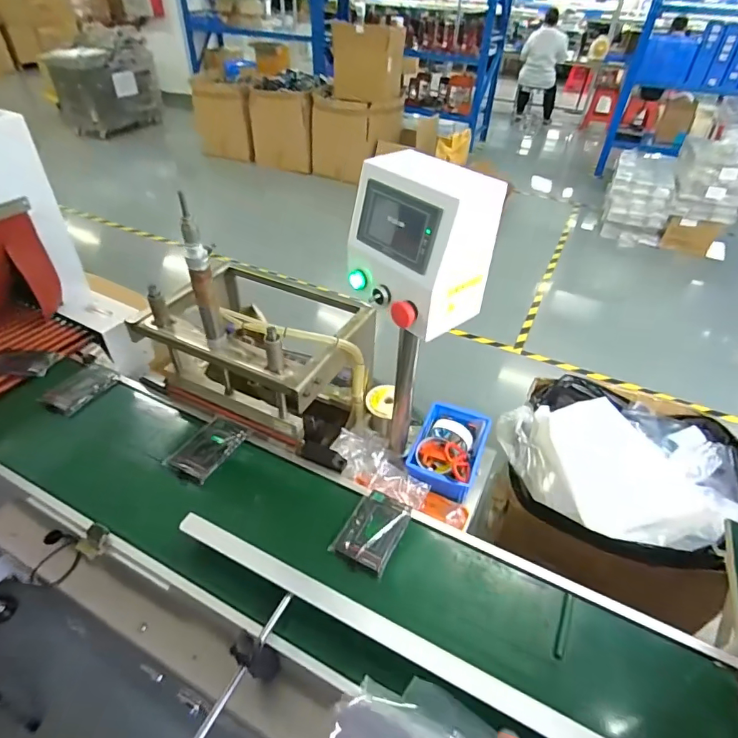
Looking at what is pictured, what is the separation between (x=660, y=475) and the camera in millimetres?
1131

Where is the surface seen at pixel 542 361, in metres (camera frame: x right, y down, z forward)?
(0.866, -0.037, 2.302)

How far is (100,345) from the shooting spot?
44.91 inches

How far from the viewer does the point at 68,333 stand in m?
1.12

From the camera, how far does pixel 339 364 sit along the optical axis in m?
0.85

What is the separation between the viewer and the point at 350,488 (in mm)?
817

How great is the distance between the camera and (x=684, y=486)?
1.10 meters

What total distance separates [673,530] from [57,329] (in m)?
1.51

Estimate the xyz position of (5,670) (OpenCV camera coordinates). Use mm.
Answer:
(-1055, 876, 1323)

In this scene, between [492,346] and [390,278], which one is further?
[492,346]

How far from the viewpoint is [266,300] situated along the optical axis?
2.40m

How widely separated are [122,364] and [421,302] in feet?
3.19

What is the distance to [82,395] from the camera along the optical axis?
960 millimetres

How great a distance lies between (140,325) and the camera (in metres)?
0.86

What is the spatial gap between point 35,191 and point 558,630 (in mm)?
1351

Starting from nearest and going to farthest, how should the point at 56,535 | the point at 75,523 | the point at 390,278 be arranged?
the point at 390,278 → the point at 75,523 → the point at 56,535

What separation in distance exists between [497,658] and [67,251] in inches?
49.86

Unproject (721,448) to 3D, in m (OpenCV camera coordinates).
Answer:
(0.909, 0.205, 1.184)

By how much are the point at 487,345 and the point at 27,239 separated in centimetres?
194.5

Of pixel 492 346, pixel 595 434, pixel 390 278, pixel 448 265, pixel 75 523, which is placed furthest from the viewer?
pixel 492 346

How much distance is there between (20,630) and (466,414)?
1455 millimetres

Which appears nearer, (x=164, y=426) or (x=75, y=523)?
(x=75, y=523)
